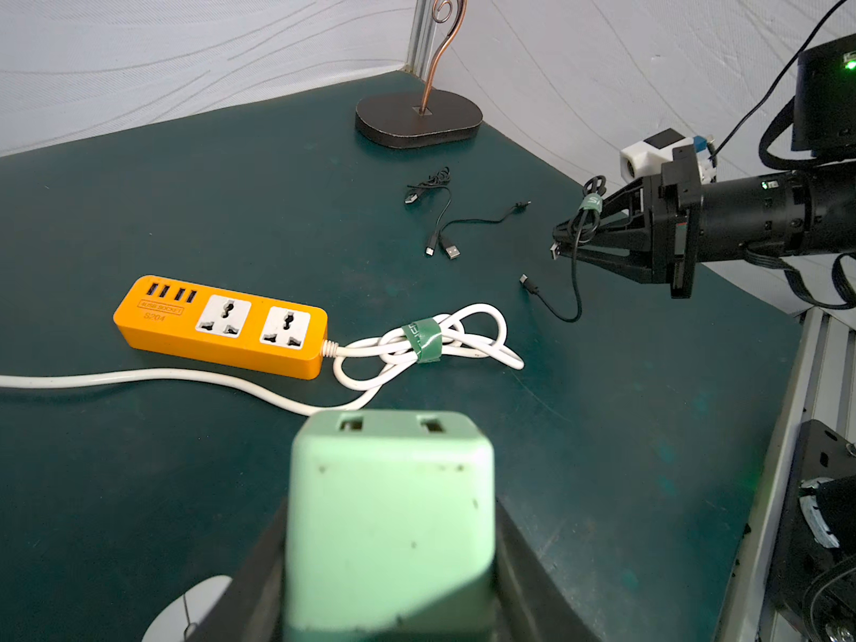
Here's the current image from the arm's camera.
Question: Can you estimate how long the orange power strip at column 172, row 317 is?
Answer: 156 mm

